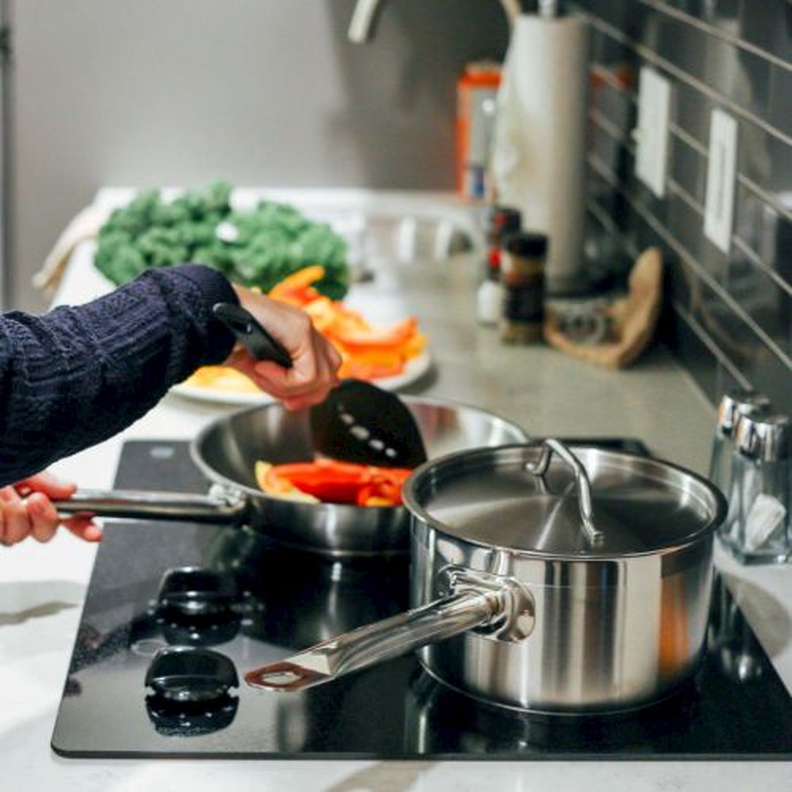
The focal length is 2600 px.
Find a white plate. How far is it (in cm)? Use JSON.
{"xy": [263, 398], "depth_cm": 230.8}
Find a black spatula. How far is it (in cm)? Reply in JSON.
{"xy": [342, 409], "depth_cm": 204.9}
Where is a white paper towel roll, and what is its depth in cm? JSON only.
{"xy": [547, 138], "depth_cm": 272.0}
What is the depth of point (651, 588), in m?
1.709
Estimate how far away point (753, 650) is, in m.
1.832
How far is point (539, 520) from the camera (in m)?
1.774
